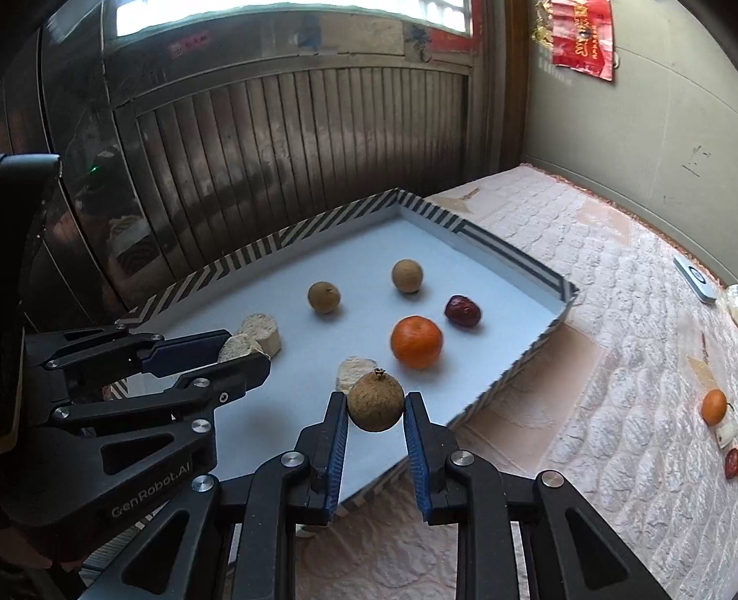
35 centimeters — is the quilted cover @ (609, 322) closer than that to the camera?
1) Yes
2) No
1

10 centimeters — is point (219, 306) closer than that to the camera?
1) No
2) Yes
1

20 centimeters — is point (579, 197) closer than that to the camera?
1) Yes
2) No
2

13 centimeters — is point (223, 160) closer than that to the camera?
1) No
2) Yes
1

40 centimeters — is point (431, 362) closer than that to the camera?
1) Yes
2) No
1

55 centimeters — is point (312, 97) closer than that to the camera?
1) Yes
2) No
1

